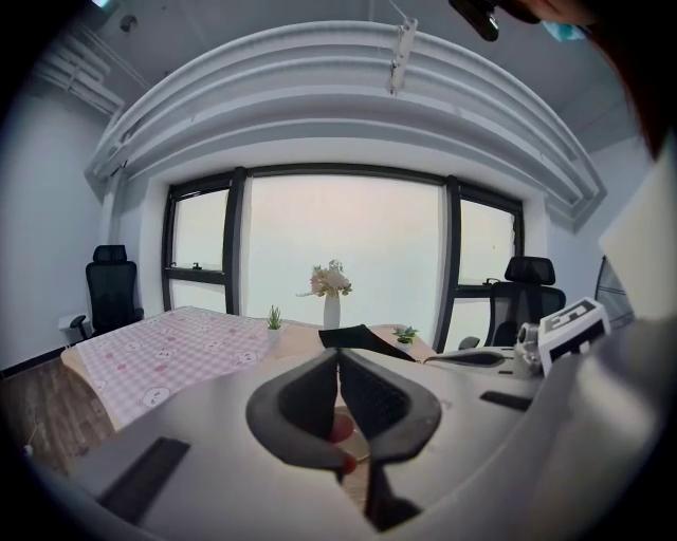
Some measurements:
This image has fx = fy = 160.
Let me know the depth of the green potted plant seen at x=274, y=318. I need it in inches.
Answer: 24.5
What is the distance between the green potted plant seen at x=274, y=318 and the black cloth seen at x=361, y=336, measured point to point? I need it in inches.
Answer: 15.0
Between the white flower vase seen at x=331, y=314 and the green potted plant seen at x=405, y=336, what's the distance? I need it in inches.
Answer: 12.5
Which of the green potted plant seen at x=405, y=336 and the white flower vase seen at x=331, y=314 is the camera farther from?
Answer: white flower vase
